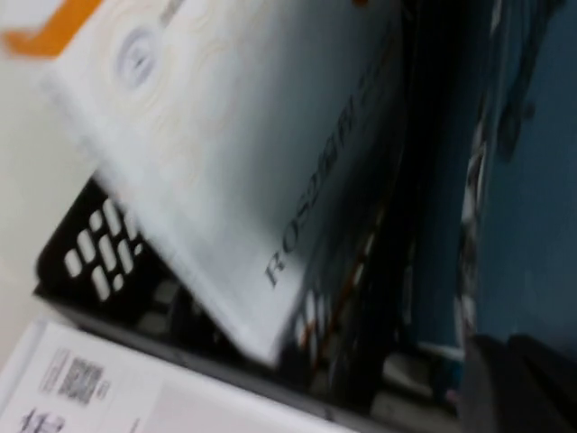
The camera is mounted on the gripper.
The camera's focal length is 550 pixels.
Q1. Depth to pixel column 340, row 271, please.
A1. Roughly 32.1cm.

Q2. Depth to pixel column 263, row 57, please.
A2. Roughly 17.7cm.

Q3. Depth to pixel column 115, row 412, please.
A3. Roughly 29.8cm.

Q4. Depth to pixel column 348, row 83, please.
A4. Roughly 25.4cm.

